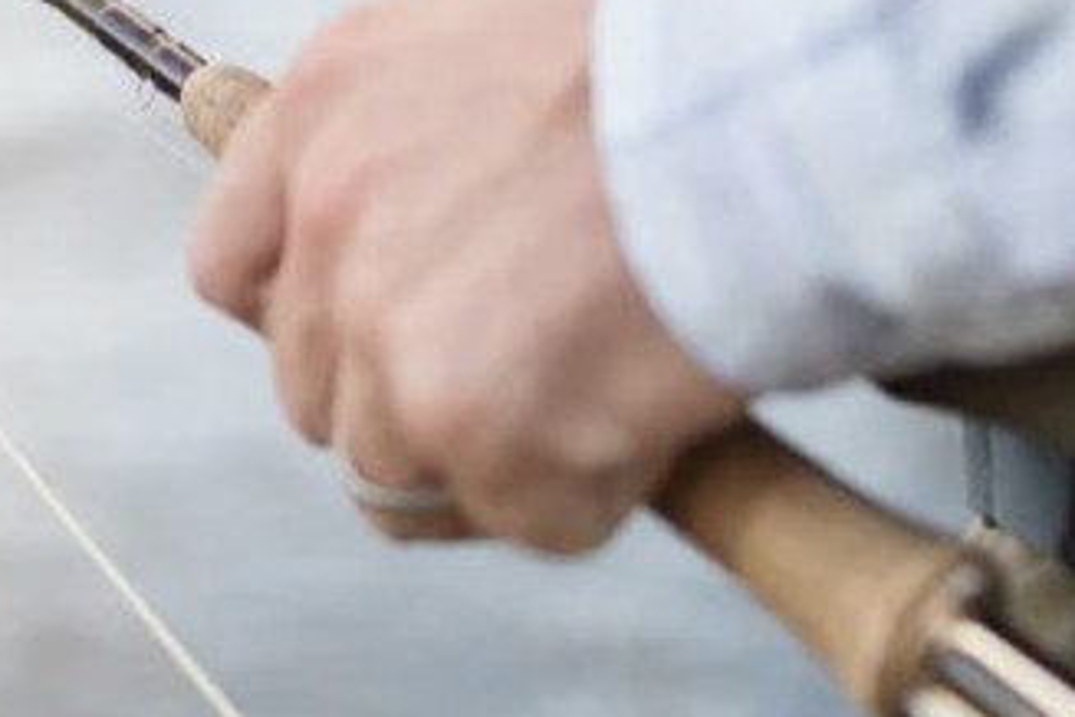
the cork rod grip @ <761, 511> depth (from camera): 66.4 cm.
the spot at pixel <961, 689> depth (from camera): 64.3 cm.
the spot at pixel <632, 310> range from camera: 61.5 cm.
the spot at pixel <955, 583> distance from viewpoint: 64.7 cm.
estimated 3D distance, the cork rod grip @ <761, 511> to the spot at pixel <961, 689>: 4.5 cm.
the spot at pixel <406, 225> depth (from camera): 63.3 cm.
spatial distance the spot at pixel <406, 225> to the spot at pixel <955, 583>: 10.7 cm.
